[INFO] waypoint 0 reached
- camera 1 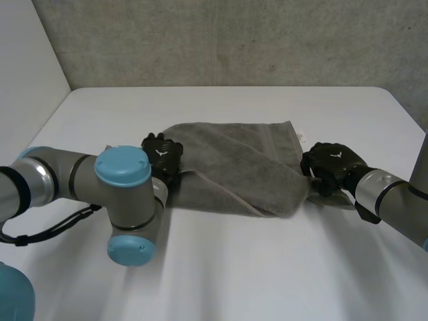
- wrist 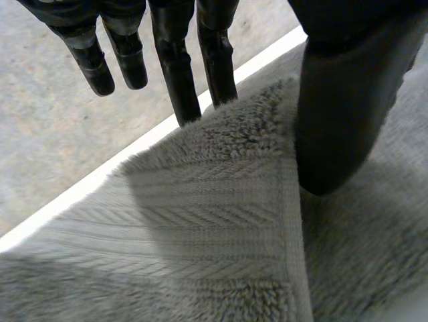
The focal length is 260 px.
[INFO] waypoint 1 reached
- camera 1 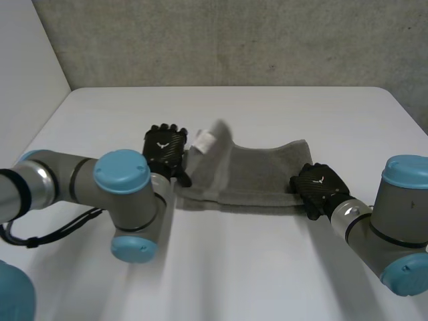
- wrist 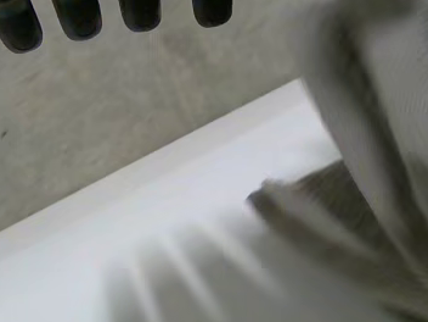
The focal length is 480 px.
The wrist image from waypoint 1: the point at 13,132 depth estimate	564 millimeters
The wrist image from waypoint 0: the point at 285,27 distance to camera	659 millimeters
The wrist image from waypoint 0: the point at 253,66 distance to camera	580 millimeters
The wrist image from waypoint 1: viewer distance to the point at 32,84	563 millimeters
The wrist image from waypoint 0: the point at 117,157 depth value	567 millimeters
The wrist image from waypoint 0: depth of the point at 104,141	577 millimeters
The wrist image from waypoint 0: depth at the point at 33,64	500 millimeters
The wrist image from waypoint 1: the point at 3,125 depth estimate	560 millimeters
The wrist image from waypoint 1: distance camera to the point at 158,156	573 millimeters
